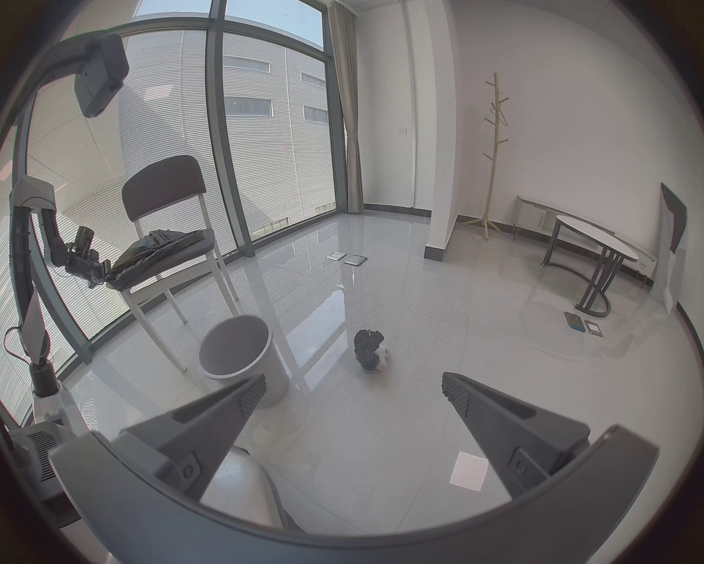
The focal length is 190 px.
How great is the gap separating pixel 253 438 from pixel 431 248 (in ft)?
4.520

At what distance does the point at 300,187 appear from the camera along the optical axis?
6.362 ft

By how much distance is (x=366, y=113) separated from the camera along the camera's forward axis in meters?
1.940

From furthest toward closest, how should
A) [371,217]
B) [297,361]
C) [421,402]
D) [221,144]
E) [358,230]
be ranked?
1. [371,217]
2. [358,230]
3. [221,144]
4. [297,361]
5. [421,402]

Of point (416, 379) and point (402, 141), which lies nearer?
point (416, 379)

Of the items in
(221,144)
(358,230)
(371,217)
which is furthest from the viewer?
(371,217)

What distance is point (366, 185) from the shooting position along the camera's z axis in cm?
250.7

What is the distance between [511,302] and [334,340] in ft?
3.162

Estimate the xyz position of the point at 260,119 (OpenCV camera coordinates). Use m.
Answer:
(-0.823, -1.469, 1.279)

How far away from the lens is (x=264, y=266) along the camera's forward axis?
1.334 metres

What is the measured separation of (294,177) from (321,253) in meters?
1.051

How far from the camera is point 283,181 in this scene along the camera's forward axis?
1.736 meters

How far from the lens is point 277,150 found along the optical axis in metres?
1.551

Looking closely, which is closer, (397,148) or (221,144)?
(221,144)

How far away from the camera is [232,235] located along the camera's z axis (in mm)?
1439

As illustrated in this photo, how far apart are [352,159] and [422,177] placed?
0.898 meters

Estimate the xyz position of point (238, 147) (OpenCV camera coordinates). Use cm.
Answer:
(-94.6, -112.6, 122.5)

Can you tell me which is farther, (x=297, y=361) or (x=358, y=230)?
(x=358, y=230)

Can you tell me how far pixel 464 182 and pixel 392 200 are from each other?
3.179 ft

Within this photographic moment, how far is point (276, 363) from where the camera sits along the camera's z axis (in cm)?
49.9

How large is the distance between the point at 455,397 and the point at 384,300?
0.873 m

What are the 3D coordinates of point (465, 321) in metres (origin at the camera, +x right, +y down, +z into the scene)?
(0.521, 0.179, 0.775)

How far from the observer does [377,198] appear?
252.7 cm
